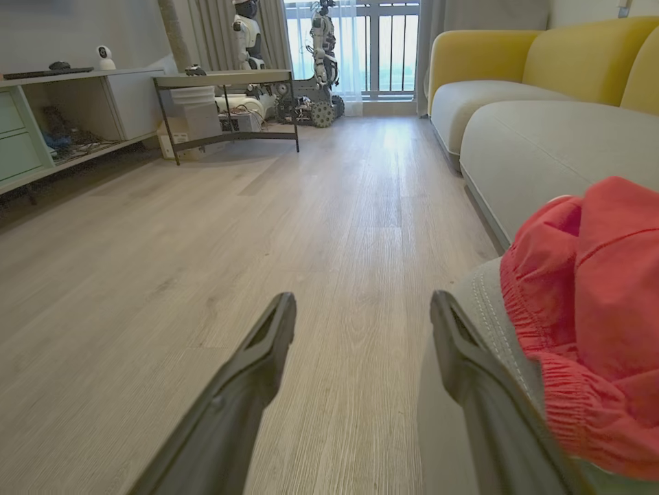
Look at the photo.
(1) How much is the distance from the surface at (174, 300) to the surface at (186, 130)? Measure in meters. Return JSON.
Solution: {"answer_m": 1.5}
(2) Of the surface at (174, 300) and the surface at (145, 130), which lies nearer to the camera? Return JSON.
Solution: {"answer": "surface at (174, 300)"}
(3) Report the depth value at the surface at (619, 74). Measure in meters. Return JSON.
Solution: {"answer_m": 1.2}
